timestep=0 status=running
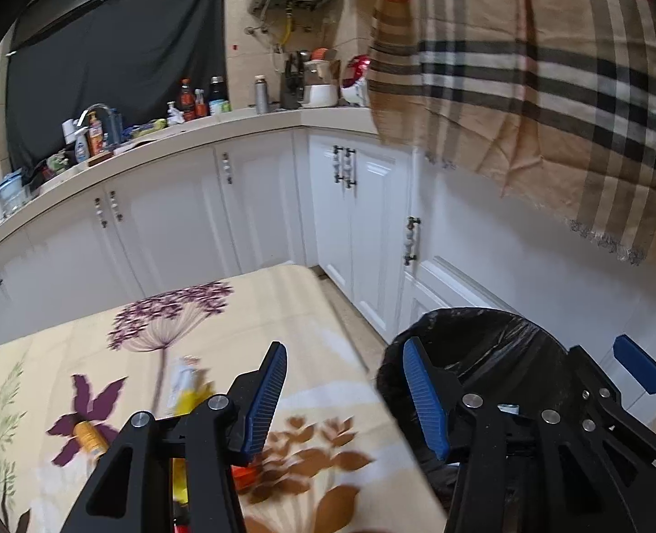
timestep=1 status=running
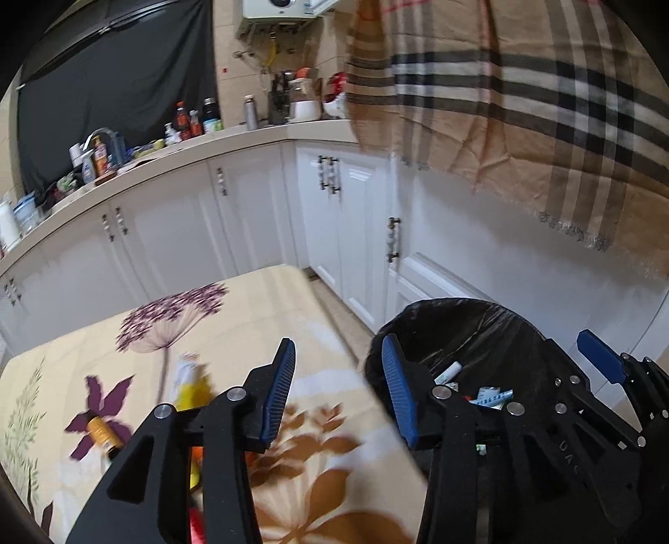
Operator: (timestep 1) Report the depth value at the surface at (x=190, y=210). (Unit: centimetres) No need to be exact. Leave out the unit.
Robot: 85
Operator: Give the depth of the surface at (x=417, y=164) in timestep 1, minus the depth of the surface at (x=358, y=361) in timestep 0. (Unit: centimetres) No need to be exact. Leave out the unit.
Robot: 17
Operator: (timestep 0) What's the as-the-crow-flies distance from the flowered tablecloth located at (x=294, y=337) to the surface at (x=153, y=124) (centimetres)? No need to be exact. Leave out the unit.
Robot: 148
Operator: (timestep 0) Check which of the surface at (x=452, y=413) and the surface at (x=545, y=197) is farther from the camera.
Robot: surface at (x=545, y=197)
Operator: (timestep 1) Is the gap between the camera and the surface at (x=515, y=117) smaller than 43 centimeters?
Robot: Yes.
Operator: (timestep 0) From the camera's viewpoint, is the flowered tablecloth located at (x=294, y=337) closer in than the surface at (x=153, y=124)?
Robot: Yes.
